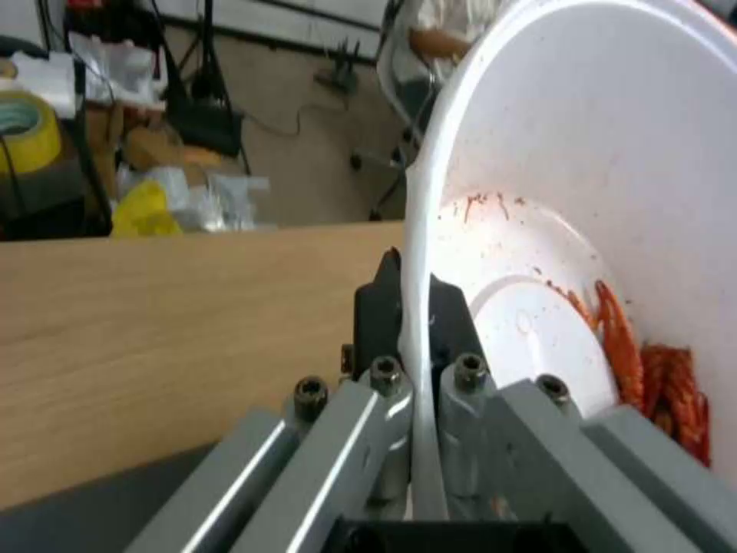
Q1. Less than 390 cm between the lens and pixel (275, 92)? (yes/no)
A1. Yes

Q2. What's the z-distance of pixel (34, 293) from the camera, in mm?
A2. 454 mm, roughly.

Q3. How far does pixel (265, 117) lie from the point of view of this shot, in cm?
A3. Maybe 220.5 cm.

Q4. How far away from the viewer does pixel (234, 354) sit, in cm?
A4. About 50.5 cm from the camera.

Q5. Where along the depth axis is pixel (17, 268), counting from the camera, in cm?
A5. Estimated at 46.4 cm.

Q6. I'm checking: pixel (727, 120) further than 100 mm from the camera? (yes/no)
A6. Yes

